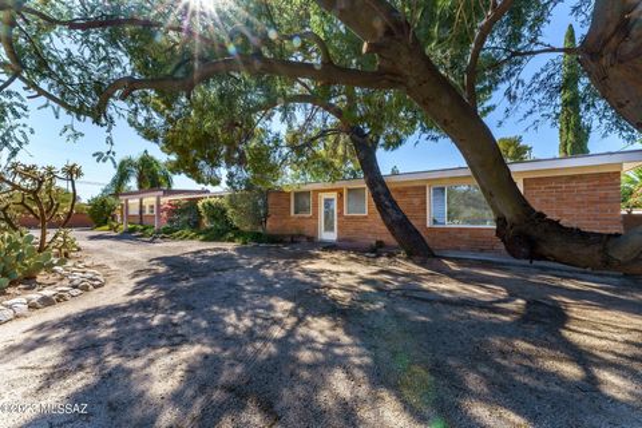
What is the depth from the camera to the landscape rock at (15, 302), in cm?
452.3
